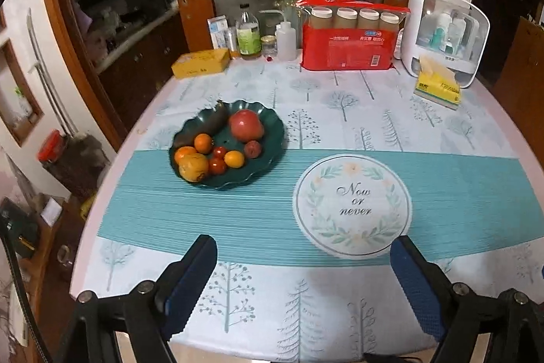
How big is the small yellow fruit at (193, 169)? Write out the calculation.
True size ≈ 4.8 cm
Edges: (193, 153), (193, 182)
Size in pixels = 182 − 153 = 29 px
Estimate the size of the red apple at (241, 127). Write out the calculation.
True size ≈ 5.6 cm
Edges: (231, 131), (260, 121)
Size in pixels = √((260 − 231)² + (131 − 121)²) = 31 px
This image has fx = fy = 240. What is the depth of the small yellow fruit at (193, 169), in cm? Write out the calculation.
Distance = focal length × true size ÷ size in pixels = 240 × 4.8 ÷ 29 = 39.7 cm
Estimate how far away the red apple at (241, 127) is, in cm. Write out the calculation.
Distance = focal length × true size ÷ size in pixels = 240 × 5.6 ÷ 31 = 43.4 cm
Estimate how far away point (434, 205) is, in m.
0.380
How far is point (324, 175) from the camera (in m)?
0.425
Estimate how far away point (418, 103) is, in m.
0.567
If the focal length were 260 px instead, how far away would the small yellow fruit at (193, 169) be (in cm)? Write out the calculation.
Distance = focal length × true size ÷ size in pixels = 260 × 4.8 ÷ 29 = 43.0 cm
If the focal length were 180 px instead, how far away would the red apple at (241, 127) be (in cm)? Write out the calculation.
Distance = focal length × true size ÷ size in pixels = 180 × 5.6 ÷ 31 = 32.5 cm
